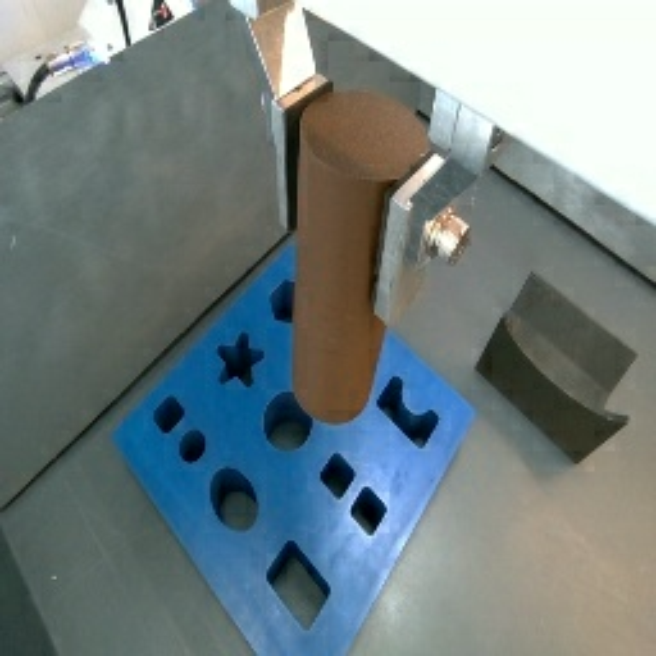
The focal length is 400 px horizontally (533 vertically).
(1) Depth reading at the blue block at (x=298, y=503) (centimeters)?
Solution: 32.2cm
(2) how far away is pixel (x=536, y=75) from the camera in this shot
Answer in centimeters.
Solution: 6.7cm
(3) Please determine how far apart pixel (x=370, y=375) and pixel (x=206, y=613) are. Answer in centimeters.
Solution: 25.2cm
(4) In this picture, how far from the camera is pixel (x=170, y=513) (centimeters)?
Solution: 31.5cm
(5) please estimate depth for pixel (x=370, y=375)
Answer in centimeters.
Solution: 17.6cm
